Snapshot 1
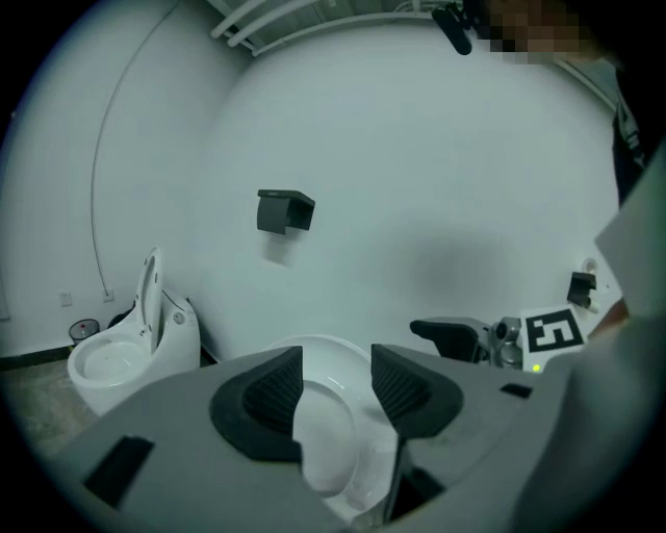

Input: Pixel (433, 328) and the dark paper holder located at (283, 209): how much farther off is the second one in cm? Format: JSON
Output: {"estimate_cm": 25.4}
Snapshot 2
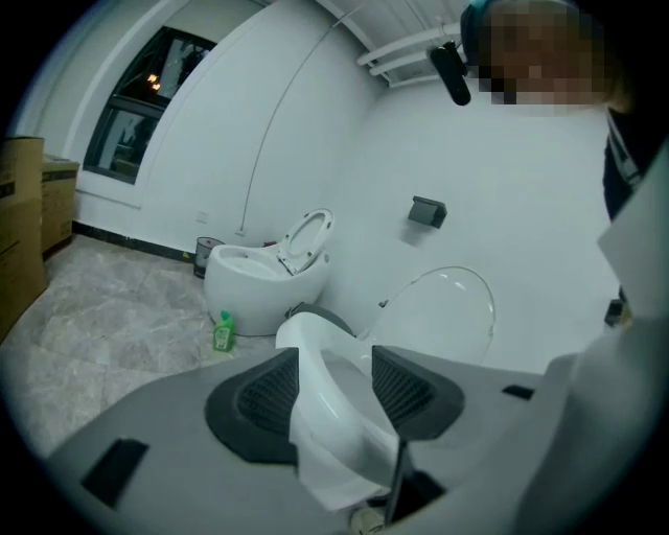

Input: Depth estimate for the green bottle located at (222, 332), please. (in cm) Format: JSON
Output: {"estimate_cm": 59.5}
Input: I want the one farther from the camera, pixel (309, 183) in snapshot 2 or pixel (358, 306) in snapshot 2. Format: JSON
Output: {"estimate": "pixel (309, 183) in snapshot 2"}
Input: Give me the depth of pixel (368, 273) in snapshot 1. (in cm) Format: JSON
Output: {"estimate_cm": 47.9}
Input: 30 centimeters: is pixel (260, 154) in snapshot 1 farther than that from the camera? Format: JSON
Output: {"estimate": true}
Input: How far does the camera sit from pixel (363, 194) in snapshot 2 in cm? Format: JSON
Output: {"estimate_cm": 117.2}
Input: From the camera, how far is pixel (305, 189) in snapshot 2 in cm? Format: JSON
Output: {"estimate_cm": 142.3}
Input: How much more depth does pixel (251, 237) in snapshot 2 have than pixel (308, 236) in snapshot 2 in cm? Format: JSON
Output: {"estimate_cm": 39.2}
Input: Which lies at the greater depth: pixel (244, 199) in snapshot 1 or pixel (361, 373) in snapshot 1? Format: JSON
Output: {"estimate": "pixel (244, 199) in snapshot 1"}
